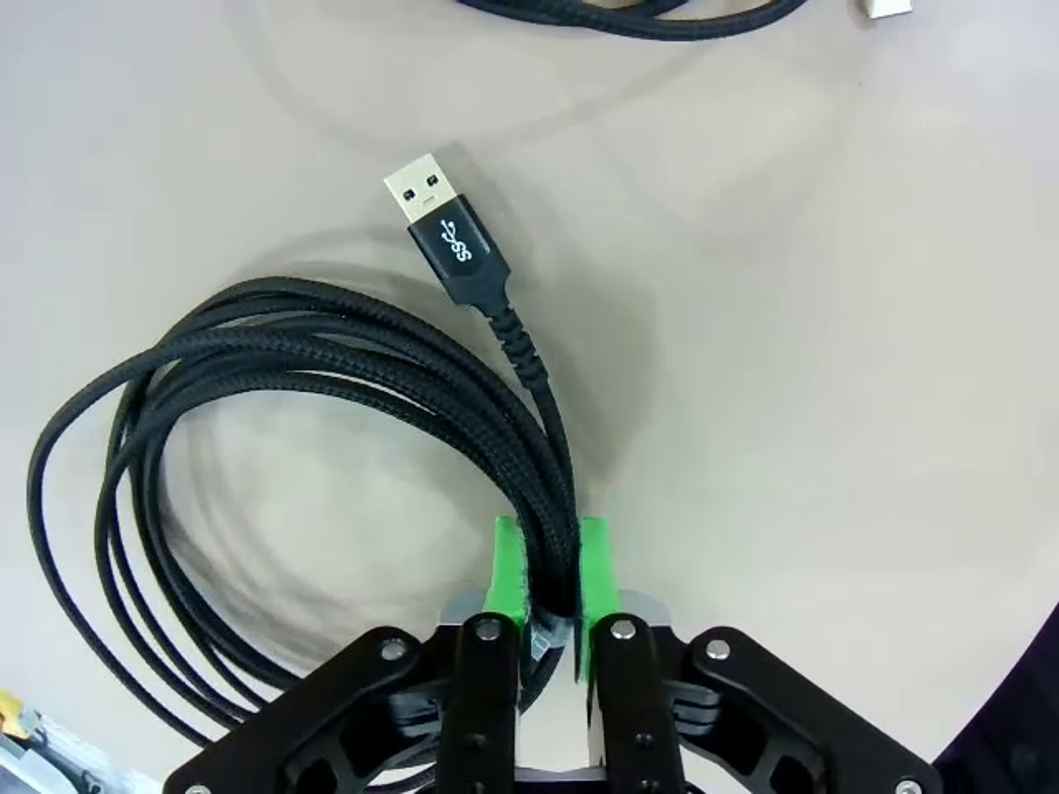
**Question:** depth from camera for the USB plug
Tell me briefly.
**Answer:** 12.2 cm, roughly.

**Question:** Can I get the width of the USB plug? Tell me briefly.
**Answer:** Close to 1.4 cm.

